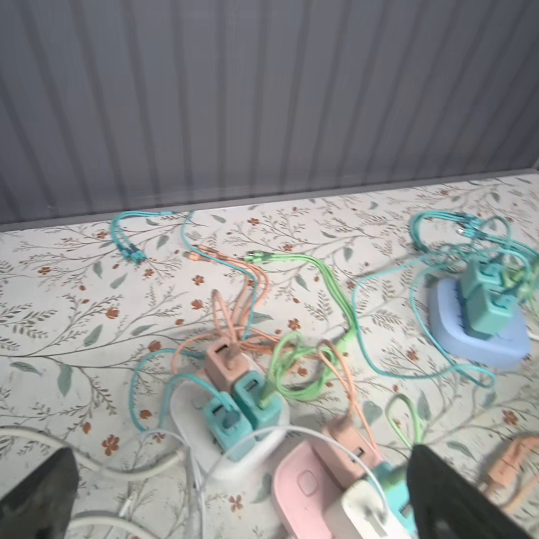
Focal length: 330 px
[request] how far r the fingers from the floral cloth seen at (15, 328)
[reply] 41.1 cm in a straight line.
[request] how far forward along the tool axis is the teal plug seen at (248, 392) relative to the finger tips
[reply] 15.1 cm more.
[request] I'm teleoperating. How do I nudge the gripper in its own frame to get to the pink power strip?
[reply] Estimate: 6.2 cm right, 20.4 cm down and 12.1 cm forward.
[request] Is the teal plug seen at (248, 392) left or right of the gripper, and by how much?
[reply] Approximately 0.9 cm right.
